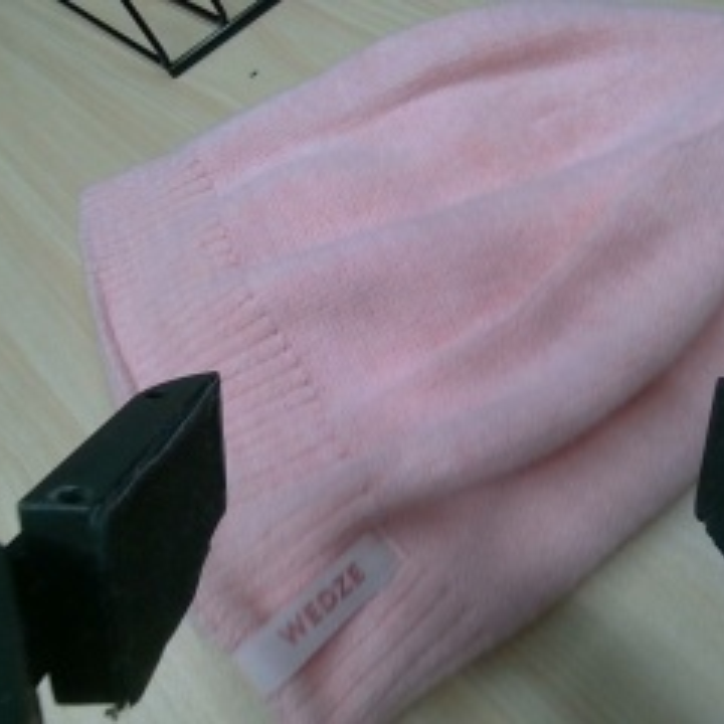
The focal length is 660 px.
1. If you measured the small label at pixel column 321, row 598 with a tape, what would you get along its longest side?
0.036 m
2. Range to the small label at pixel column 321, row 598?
0.129 m
